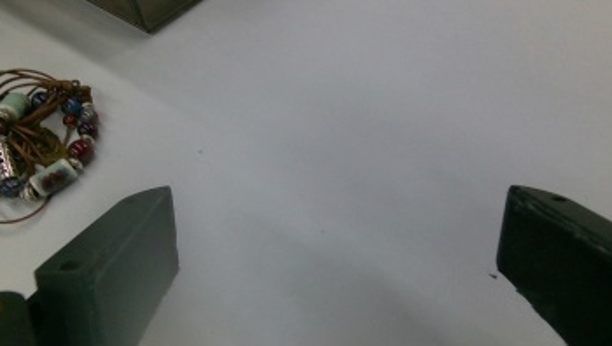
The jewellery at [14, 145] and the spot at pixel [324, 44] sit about 6 inches from each other.
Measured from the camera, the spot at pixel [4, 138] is 6 inches away.
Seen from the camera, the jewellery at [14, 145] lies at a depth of 6 inches.
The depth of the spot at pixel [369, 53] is 8 inches.
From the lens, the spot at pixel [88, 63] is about 8 inches away.
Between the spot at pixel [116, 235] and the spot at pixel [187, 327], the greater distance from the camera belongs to the spot at pixel [187, 327].
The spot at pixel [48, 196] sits 6 inches from the camera.
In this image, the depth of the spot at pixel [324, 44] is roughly 8 inches.
